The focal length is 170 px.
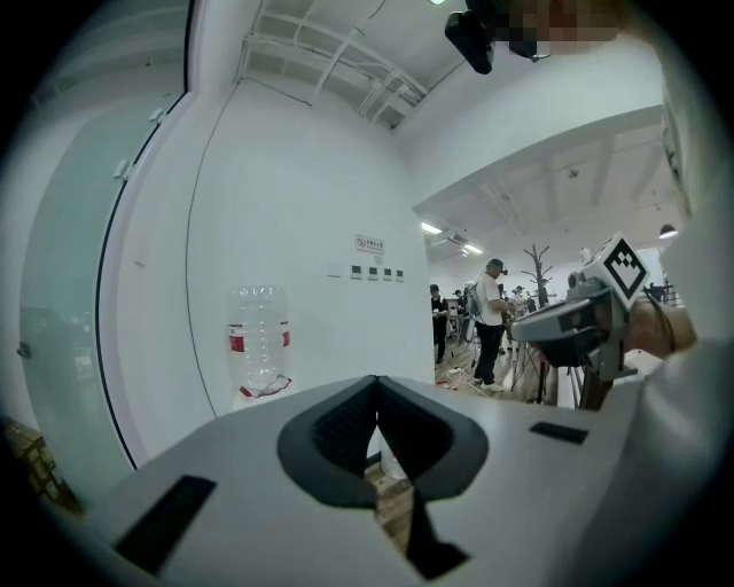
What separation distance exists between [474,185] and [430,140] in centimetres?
73.3

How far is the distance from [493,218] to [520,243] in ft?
5.457

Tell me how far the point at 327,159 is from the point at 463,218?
4337mm

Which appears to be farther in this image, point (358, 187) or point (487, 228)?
point (487, 228)

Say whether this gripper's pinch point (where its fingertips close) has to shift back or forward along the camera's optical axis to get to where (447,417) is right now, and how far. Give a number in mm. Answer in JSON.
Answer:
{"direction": "back", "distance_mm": 53}

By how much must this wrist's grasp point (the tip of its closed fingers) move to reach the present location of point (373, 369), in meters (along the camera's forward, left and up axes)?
(1.003, -0.019, -0.465)

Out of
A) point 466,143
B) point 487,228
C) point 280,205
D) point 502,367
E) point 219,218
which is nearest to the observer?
point 219,218

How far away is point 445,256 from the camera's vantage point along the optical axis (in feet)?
17.528

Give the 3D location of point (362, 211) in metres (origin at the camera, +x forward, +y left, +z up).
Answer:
(1.221, 0.047, 0.612)

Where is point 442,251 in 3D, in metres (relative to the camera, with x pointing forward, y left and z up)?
(5.156, -2.300, 1.317)

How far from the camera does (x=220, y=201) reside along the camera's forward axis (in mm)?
674

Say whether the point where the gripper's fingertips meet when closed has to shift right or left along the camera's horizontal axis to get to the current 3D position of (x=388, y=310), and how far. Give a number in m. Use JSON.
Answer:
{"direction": "right", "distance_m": 0.130}

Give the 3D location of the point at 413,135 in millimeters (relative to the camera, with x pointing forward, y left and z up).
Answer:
(1562, -511, 1826)

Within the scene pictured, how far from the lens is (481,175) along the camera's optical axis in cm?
106.0

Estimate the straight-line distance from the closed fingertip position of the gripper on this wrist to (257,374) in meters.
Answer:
0.692

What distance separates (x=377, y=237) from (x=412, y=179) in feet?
3.022

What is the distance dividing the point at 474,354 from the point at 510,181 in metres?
3.858

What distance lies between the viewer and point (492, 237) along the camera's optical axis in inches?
202.08

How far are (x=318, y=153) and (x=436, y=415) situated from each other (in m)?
1.523

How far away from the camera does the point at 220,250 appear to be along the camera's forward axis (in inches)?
26.62

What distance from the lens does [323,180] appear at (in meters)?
1.056

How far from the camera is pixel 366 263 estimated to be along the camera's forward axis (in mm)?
1187

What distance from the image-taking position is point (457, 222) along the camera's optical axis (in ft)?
14.473

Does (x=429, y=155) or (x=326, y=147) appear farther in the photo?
(x=429, y=155)

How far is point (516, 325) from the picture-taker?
0.578 feet

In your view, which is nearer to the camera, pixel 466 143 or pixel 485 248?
pixel 466 143

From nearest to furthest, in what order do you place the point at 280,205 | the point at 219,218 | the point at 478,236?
the point at 219,218 → the point at 280,205 → the point at 478,236
